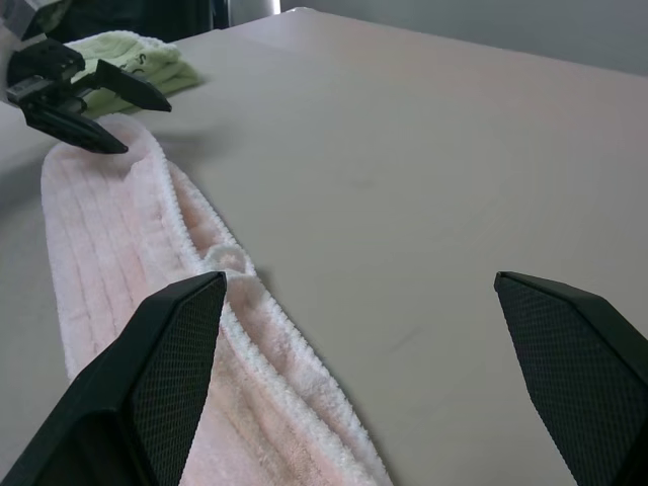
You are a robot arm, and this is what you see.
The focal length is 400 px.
The camera sees point <346, 177> at a depth of 336 millimeters.
In the depth comparison of point <130, 239> and point <174, 396>, the closer one is point <174, 396>.
Relative to the camera, point <94, 348> sits at a depth of 220 millimeters.
